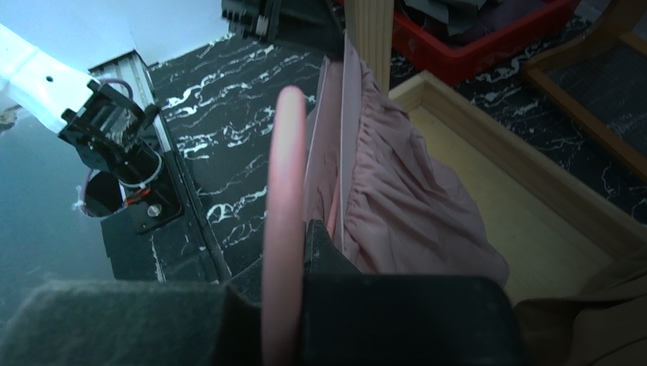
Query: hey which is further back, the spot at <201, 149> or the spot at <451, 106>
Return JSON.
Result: {"value": "spot at <201, 149>"}
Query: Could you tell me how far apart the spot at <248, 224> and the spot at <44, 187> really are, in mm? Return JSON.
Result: {"value_mm": 355}
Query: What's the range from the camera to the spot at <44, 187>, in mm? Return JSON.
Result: {"value_mm": 528}
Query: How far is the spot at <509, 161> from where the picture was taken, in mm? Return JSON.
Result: {"value_mm": 416}
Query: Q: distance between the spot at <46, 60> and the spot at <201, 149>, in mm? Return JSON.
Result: {"value_mm": 211}
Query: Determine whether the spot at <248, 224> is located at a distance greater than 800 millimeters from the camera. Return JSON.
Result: {"value": false}
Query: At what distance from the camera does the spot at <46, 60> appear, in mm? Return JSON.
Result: {"value_mm": 365}
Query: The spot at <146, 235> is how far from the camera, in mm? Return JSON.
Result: {"value_mm": 455}
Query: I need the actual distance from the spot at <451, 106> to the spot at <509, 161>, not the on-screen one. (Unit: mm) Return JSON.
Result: {"value_mm": 103}
